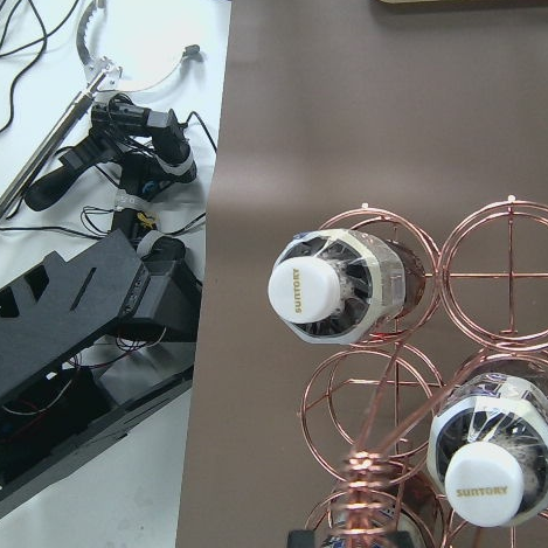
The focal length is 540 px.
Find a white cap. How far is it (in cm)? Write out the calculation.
Position in the image: (484, 484)
Opposite edges: (444, 484), (522, 484)
Span in the image = 522 - 444 = 78 px
Actual span: about 3.3 cm
Distance from the camera = focal length * actual span / span in the image = 540 * 3.3 / 78 = 22.8 cm
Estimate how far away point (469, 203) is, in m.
0.470
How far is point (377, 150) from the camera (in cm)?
48.6
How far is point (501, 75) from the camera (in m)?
0.471
